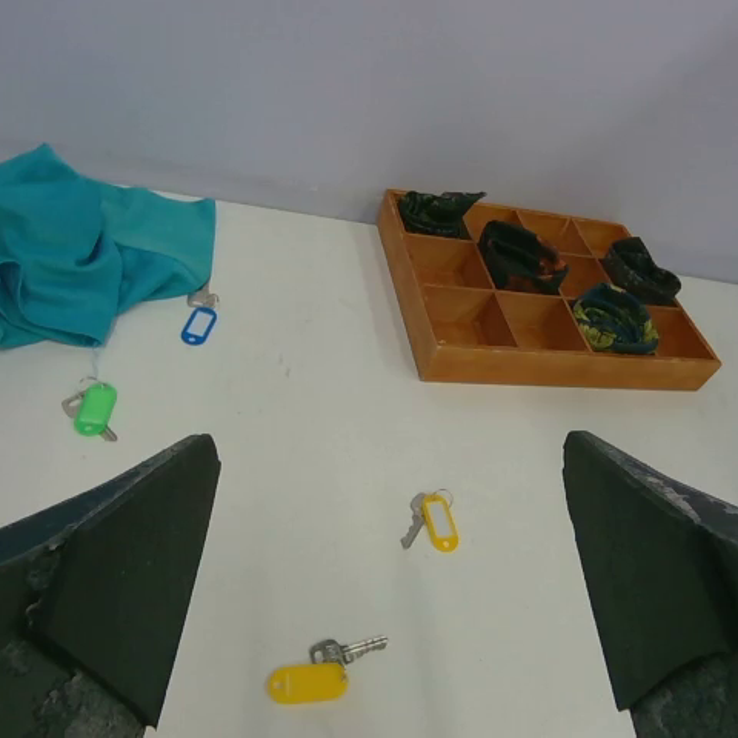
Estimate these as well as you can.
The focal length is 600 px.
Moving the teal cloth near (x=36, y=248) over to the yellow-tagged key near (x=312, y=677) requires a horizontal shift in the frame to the right.
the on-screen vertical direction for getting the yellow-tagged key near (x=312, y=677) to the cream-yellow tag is up
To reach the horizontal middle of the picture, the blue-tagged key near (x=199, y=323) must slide right.
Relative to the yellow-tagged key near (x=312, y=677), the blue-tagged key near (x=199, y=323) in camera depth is farther.
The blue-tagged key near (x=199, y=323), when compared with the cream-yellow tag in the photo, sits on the left.
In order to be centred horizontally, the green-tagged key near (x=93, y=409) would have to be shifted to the right.
